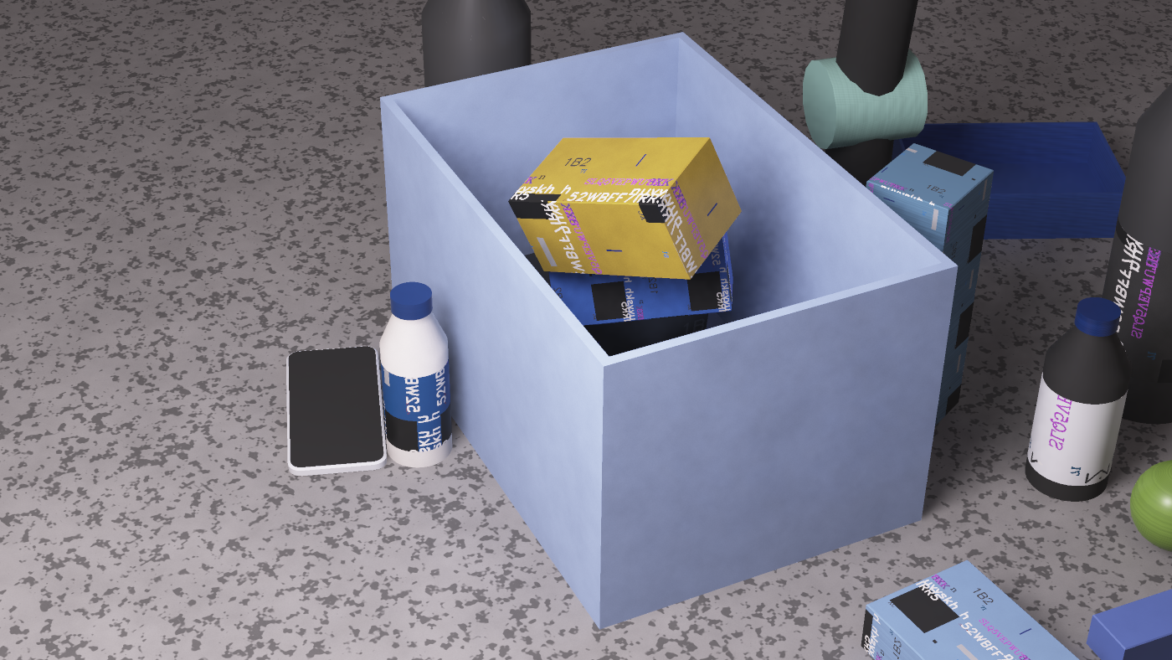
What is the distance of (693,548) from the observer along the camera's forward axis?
49.84 inches

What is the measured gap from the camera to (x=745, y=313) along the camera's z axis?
4.988ft

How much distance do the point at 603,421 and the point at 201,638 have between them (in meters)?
0.321

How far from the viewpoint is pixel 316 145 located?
5.911 ft

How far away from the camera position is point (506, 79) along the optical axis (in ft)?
4.764

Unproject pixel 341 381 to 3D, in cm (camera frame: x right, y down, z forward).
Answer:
(-19.3, 4.1, 147.9)

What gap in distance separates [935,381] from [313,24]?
972mm

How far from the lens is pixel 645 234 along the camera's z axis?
4.181 feet

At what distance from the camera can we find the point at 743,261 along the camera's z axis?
59.05 inches

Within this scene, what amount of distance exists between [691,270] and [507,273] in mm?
127

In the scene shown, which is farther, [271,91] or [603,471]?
[271,91]

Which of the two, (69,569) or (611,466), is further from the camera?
(69,569)

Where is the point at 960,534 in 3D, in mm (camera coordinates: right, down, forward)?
(269, 147, 1348)

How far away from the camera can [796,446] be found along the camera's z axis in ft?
4.127

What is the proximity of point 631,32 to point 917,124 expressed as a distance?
20.95 inches

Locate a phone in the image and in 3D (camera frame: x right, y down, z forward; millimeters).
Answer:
(334,411), at (-194, 63, 1448)

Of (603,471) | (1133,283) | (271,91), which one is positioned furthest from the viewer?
(271,91)

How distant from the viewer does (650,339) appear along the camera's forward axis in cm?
150.6
